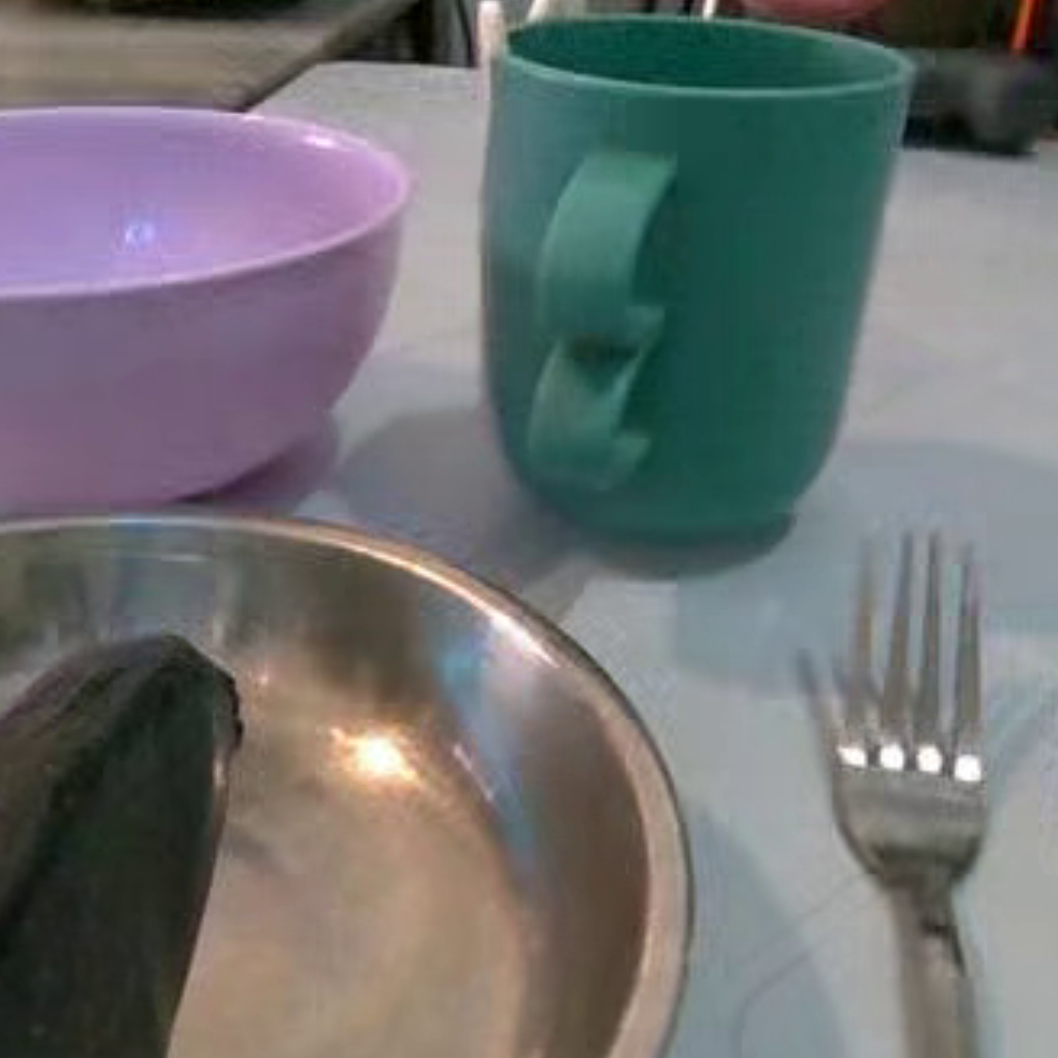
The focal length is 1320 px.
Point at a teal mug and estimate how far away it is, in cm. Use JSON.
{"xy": [691, 169], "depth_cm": 21.5}
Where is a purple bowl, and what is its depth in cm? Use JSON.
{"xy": [46, 304], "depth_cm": 21.6}
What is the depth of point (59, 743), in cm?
7.8
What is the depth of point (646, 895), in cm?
15.4
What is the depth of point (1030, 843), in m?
0.209
